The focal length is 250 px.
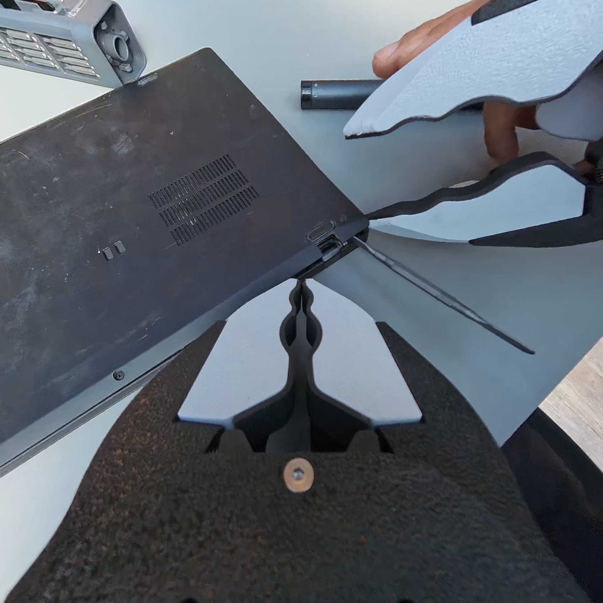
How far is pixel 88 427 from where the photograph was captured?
0.140 m

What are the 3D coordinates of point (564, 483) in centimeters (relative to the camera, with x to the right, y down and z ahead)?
(22.3, 15.5, 21.5)

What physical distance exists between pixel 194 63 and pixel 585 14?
231mm

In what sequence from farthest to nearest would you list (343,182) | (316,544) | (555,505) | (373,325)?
(555,505), (343,182), (373,325), (316,544)

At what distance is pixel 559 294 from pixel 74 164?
0.324 meters

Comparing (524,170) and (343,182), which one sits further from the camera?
(343,182)

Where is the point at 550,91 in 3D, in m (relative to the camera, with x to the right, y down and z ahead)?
(0.087, -0.073, 0.088)

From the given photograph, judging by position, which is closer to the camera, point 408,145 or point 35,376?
point 35,376

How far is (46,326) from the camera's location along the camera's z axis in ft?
0.456

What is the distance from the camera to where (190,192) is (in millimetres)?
162

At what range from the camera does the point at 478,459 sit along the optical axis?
0.055 metres

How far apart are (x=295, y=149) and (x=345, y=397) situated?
165 mm

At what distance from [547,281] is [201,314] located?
8.29 inches

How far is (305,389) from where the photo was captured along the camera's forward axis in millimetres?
144

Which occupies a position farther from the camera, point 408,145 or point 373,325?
point 408,145

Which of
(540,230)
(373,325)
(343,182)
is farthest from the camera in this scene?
(343,182)

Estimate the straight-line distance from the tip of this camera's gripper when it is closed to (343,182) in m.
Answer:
0.090

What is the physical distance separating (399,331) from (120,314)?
0.524 feet

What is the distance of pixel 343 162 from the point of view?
18.6 centimetres

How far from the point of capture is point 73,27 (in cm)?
17.5

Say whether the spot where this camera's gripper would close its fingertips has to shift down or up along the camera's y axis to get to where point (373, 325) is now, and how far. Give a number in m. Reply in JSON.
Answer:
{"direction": "down", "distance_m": 0.019}

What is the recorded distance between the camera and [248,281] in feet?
0.472

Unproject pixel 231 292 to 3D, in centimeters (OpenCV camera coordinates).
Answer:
(-3.9, -0.5, 14.2)

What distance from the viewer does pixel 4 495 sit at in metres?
0.131

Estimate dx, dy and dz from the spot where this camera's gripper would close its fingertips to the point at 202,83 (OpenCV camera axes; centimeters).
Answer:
(-7.4, -15.5, 4.8)

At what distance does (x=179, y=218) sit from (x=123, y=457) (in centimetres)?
13.9

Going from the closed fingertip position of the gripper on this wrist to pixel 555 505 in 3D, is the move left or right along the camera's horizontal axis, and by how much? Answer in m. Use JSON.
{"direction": "right", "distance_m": 0.204}
